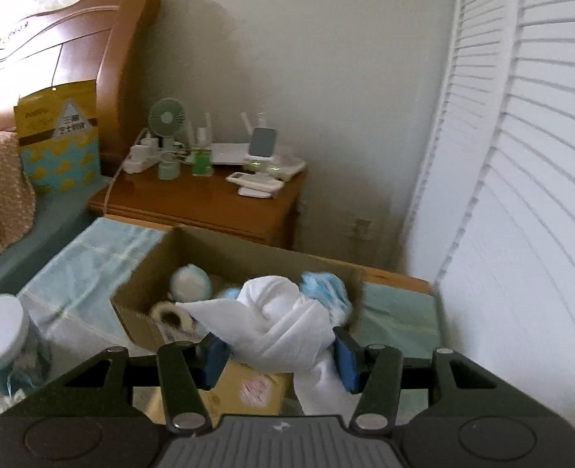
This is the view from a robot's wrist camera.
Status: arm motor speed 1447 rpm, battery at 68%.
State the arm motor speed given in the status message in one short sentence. The arm motor speed is 1447 rpm.
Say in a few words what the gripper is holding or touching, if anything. A crumpled white cloth
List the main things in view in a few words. Gripper, white cloth, cardboard box, small fan, wooden nightstand, bed, louvered door
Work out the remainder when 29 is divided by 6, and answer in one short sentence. The remainder is 5.
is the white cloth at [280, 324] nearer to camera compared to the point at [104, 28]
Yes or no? yes
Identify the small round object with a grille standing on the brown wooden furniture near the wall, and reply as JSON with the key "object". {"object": "fan"}
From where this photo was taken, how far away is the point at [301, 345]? 115 mm
